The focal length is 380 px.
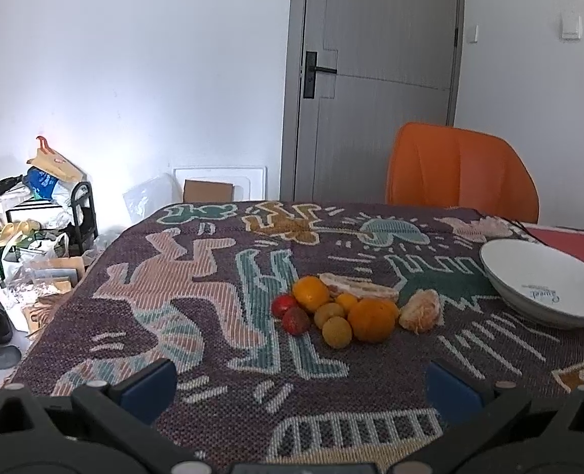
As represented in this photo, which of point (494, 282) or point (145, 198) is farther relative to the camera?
point (145, 198)

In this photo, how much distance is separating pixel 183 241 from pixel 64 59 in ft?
5.567

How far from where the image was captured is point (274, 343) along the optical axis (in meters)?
0.313

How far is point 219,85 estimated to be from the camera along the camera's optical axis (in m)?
1.665

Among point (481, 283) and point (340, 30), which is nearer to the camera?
point (481, 283)

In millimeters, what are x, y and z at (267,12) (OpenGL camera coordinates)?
(-121, 1056, -1550)

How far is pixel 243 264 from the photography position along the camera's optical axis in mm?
442

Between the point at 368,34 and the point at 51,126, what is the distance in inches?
64.79

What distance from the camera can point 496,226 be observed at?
0.620 m

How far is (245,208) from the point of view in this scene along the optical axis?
0.631m

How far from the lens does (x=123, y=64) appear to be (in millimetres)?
1571

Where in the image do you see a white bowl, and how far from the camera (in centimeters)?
(551, 291), 40.7 centimeters

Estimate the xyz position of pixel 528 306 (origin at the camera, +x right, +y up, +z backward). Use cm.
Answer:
(25.4, -6.9, -34.6)

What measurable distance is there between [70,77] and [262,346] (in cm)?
188.7

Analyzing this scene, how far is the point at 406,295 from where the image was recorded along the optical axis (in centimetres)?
39.6

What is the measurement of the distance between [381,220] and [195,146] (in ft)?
4.505

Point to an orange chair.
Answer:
[462,174]

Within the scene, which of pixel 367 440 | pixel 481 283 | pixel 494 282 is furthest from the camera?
pixel 481 283

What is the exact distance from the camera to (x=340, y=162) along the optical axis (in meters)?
1.853
